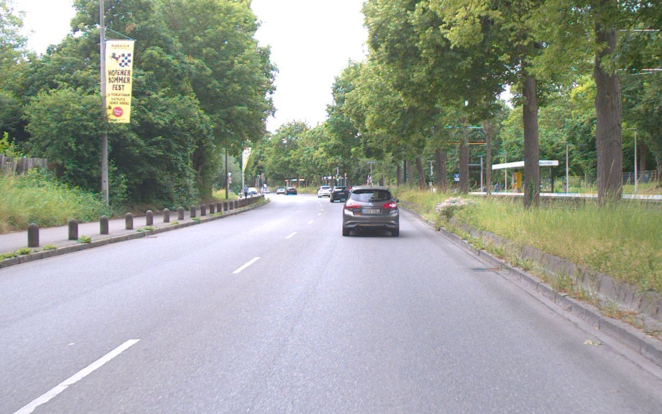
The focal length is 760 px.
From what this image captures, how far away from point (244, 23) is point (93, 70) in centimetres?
2344

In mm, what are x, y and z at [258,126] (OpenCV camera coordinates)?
(-5395, -5763, 57380)

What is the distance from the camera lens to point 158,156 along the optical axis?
38334mm

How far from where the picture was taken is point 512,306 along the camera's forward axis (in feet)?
32.7

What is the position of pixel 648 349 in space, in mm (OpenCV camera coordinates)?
(2995, 1285, 7047)

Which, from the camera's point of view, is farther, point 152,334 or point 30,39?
point 30,39

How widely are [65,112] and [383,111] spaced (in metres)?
15.7

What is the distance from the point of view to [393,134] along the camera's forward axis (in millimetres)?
40695

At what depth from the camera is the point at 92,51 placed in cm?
3918

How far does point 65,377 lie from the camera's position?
6345 millimetres

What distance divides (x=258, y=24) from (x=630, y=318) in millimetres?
55598

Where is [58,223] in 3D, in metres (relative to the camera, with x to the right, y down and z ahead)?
(-9.87, 0.54, 28.33)

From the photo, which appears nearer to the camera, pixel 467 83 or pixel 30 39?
pixel 467 83

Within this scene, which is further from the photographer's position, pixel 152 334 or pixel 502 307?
pixel 502 307

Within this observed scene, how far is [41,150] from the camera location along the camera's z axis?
35088mm

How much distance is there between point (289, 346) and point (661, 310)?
3.88 meters

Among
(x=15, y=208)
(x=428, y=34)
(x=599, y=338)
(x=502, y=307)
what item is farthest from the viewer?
(x=15, y=208)

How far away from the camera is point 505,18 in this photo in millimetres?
21186

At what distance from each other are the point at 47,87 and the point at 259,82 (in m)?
19.2

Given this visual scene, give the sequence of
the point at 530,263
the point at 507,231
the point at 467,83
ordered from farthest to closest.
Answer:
1. the point at 467,83
2. the point at 507,231
3. the point at 530,263

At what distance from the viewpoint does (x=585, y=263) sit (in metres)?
10.7

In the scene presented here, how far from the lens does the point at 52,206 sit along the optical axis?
2781 cm

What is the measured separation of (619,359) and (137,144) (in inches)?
1288
